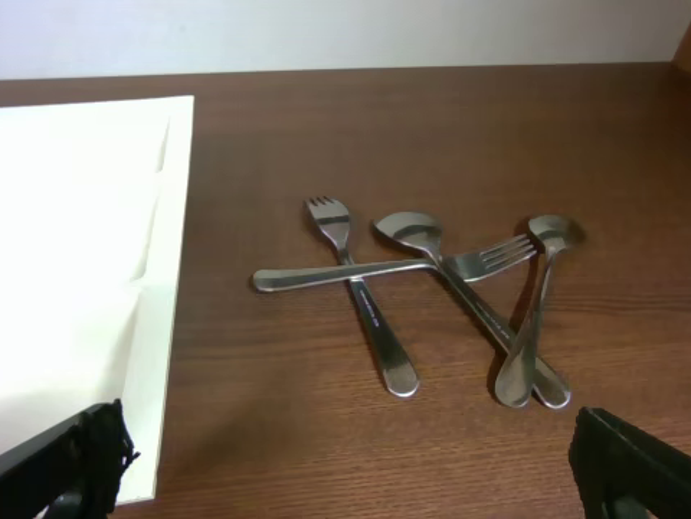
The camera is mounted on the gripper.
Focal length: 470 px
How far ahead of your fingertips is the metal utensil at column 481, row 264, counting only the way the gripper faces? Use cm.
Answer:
About 22.5 centimeters.
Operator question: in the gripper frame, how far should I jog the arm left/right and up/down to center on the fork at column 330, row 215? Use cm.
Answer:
Move 1.2 centimeters left and 4.7 centimeters down.
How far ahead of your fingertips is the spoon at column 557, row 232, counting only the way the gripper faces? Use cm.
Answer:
About 25.5 centimeters.
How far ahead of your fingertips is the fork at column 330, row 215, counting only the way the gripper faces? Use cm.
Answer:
About 26.4 centimeters.
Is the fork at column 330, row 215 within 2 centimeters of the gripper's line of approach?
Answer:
no
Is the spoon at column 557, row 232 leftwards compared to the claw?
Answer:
no
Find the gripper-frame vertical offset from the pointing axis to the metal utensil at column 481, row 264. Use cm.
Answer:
Move 6.9 centimeters down.
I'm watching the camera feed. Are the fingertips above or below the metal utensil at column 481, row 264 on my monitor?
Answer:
In the picture, the fingertips are below the metal utensil at column 481, row 264.
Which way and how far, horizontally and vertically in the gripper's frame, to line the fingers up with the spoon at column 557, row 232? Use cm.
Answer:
You'd move 15.8 centimeters right and 5.7 centimeters down.
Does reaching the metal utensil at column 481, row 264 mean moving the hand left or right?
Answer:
The metal utensil at column 481, row 264? right.
